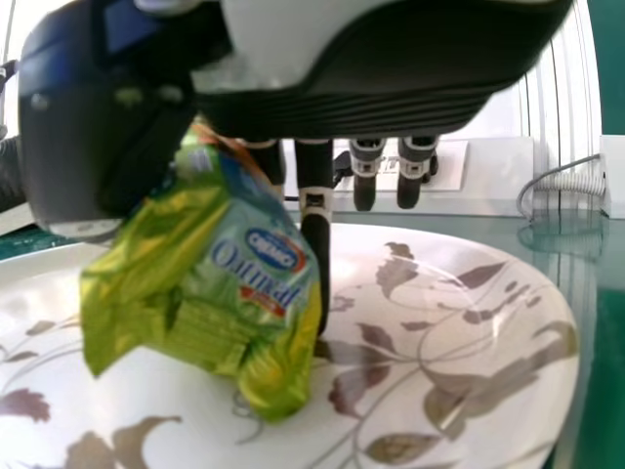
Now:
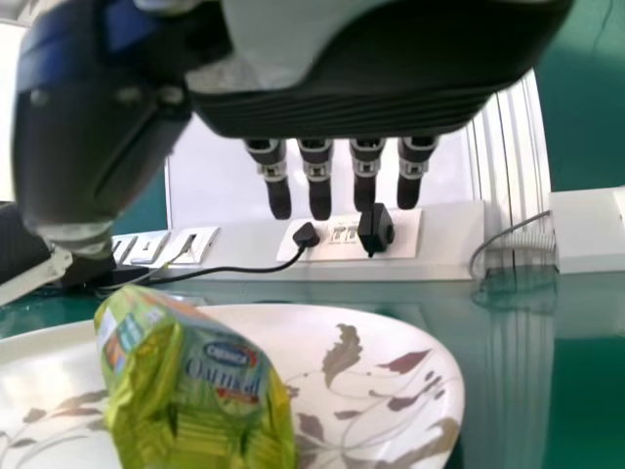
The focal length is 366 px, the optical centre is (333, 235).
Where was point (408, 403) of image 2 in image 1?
[488, 315]
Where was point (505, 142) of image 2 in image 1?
[557, 79]
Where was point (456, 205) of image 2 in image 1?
[504, 140]
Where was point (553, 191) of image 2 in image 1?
[604, 134]
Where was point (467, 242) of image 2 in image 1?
[515, 178]
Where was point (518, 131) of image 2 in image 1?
[570, 69]
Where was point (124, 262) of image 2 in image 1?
hidden
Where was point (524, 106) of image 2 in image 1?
[578, 45]
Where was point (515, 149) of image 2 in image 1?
[567, 87]
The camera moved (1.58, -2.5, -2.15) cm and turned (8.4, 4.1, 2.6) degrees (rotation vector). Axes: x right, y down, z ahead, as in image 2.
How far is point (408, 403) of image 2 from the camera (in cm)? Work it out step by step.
Match in image 1: (488, 315)
Lens distortion: too large to triangulate
Estimated depth ≈ 13.6 cm
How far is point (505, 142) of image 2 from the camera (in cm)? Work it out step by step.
Match in image 1: (557, 79)
Lens distortion: too large to triangulate
Estimated depth ≈ 48.5 cm
